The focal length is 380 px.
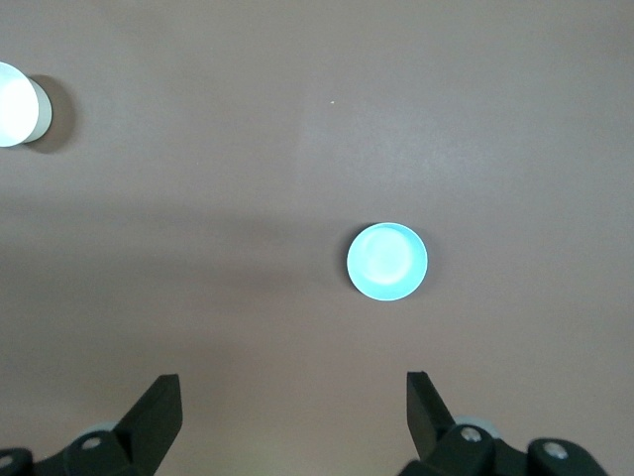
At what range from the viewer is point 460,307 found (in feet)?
2.033

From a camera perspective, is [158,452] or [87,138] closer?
[158,452]

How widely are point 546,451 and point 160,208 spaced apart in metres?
0.621

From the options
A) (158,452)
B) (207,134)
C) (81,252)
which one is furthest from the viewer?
(81,252)

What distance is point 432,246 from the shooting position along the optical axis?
1.990ft

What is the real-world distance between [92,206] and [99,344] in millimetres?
240

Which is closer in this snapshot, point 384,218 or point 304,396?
point 384,218

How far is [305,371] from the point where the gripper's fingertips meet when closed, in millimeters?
513

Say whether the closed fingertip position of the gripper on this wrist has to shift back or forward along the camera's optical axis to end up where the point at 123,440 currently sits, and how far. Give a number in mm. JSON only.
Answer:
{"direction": "back", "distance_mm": 51}

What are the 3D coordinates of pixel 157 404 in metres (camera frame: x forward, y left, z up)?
(0.127, 0.054, -0.055)

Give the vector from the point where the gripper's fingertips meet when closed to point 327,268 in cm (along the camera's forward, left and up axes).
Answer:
(45.7, -2.4, 1.3)

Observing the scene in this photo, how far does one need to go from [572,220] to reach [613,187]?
76 mm

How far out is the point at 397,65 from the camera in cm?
56.7

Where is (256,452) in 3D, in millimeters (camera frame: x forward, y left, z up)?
(680, 113, -381)

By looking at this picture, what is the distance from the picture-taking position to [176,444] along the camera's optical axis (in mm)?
686

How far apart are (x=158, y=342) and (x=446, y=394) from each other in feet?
1.630

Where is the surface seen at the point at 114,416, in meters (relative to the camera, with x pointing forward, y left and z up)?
(0.682, 0.368, -0.317)

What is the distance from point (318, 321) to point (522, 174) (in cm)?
39.5

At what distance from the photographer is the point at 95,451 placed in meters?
0.099

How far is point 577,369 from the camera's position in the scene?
0.625 metres

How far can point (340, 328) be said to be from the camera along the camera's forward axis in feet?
2.085

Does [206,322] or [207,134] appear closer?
[207,134]

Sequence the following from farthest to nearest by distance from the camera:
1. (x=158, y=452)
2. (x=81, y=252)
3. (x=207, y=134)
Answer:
(x=81, y=252) → (x=207, y=134) → (x=158, y=452)

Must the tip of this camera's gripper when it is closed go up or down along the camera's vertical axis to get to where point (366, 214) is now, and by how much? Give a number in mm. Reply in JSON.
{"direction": "up", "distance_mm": 99}

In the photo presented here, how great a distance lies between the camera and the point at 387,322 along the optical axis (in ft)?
2.066

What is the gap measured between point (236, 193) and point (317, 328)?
25.7 centimetres

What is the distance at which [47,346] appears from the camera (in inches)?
26.30
